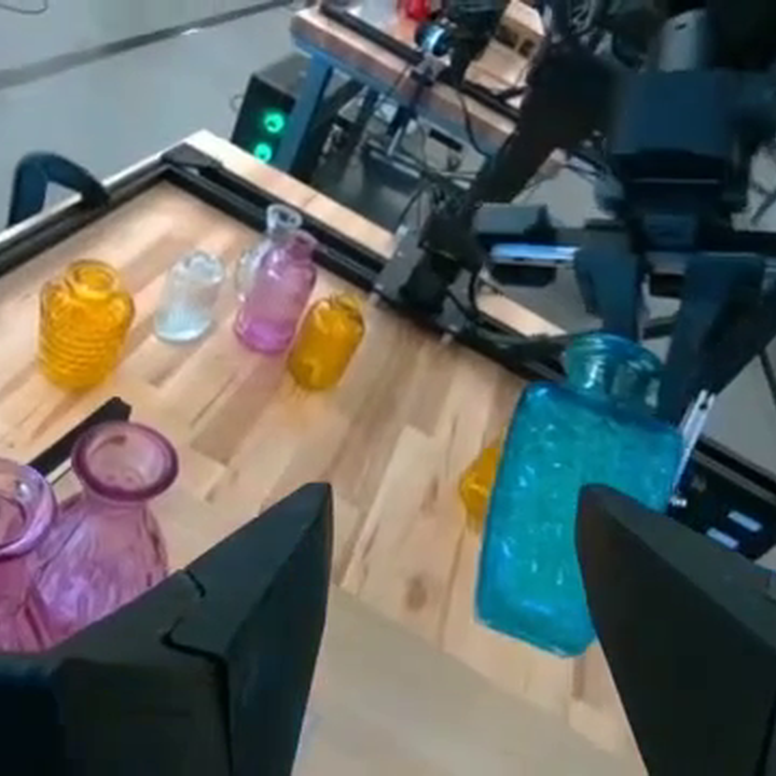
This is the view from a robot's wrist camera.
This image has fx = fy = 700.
Is the amber vase located at (87, 302) more than 0.04 m in width? (yes/no) yes
What's the tall pink vase located at (283, 281)'s width, in meters? 0.058 m
Along its longest axis, how long is the amber vase located at (87, 302), in meters? 0.106 m
From where this photo was taken, how far away is the tall pink vase located at (283, 281), in meters? 0.699 m
